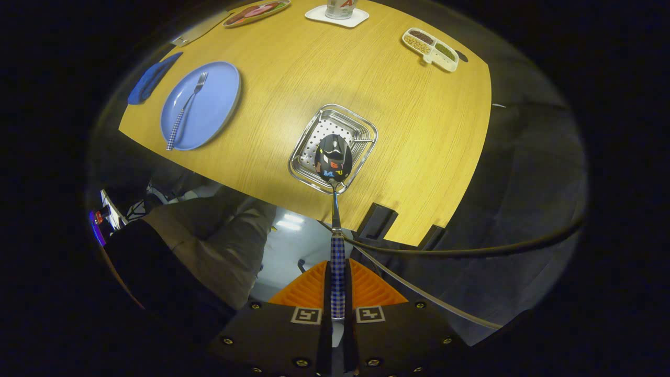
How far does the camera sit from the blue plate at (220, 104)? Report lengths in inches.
8.1 inches.
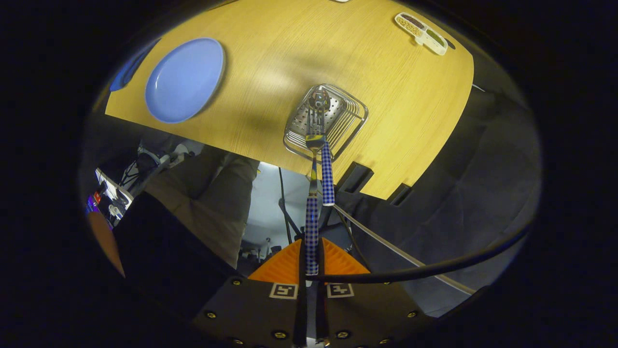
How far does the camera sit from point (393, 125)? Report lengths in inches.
10.9 inches.
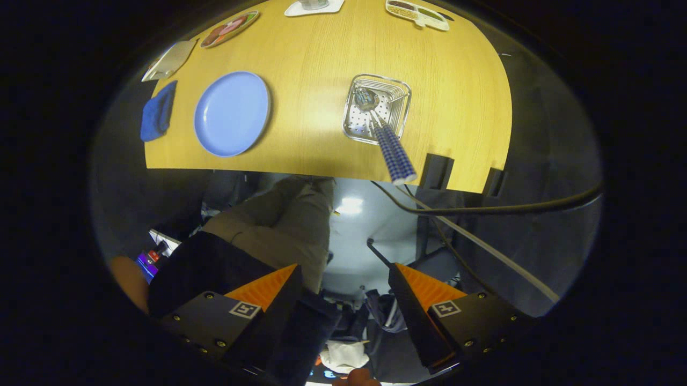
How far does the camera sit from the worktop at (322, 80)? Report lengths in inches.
9.3 inches.
